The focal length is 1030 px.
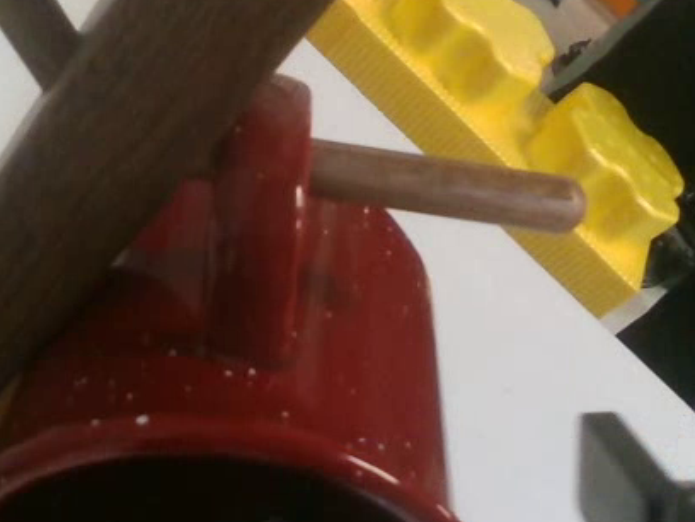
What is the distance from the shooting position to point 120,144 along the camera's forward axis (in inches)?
5.82

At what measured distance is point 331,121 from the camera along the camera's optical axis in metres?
0.47

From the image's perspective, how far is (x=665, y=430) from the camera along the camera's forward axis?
496 mm

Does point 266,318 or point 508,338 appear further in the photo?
point 508,338

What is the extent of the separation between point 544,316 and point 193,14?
37.5 cm

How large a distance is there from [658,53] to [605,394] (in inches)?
18.75

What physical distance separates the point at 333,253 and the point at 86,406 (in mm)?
51

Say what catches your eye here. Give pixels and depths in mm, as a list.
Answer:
- red mug (304, 388): 150 mm

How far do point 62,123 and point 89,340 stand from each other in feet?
0.12

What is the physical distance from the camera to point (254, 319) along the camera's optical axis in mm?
152

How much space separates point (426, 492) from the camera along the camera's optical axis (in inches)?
5.82

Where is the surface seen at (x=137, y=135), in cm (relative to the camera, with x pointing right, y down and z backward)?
(-3.0, -1.8, -14.7)

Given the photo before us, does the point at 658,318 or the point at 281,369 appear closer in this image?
the point at 281,369

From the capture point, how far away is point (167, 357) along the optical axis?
0.15m

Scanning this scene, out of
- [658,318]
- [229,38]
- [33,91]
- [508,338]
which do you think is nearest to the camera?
[229,38]

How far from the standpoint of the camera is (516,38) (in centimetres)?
81.6

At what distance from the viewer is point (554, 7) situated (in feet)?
8.44

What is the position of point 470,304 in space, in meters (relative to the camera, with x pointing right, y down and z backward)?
(0.054, 0.019, -0.453)
